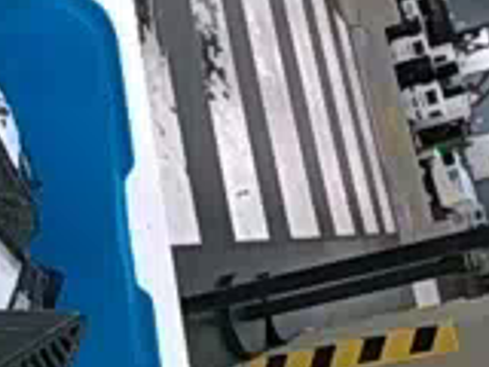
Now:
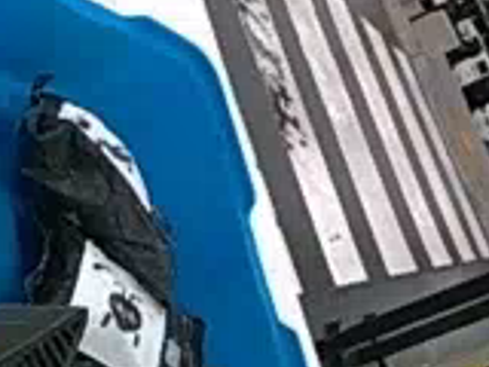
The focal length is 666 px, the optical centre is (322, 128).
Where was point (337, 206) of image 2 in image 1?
[250, 162]
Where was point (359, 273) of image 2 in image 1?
[261, 231]
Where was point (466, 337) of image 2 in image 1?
[355, 307]
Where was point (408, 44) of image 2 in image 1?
[349, 13]
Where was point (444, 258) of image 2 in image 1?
[348, 228]
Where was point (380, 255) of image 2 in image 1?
[285, 216]
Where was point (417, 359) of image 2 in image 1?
[304, 321]
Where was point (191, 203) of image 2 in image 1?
[68, 159]
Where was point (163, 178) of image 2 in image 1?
[45, 131]
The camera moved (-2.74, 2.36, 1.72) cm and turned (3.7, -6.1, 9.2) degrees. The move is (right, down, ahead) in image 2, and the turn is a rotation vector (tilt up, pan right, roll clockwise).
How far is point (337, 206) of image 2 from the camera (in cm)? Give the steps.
Match in image 1: (250, 162)
Lens distortion: small
Corrected for the turn = (250, 162) rotated by (-3.7, 6.1, -9.2) degrees = (331, 210)
Shift in x = 331 - 337 = -6 px, too small to triangulate
Depth by eye: about 313.5 cm
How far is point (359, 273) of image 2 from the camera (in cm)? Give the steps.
Match in image 1: (261, 231)
Lens distortion: small
Corrected for the turn = (261, 231) rotated by (-3.7, 6.1, -9.2) degrees = (352, 278)
Shift in x = 352 - 359 = -7 px, too small to triangulate
Depth by eye: about 299.0 cm
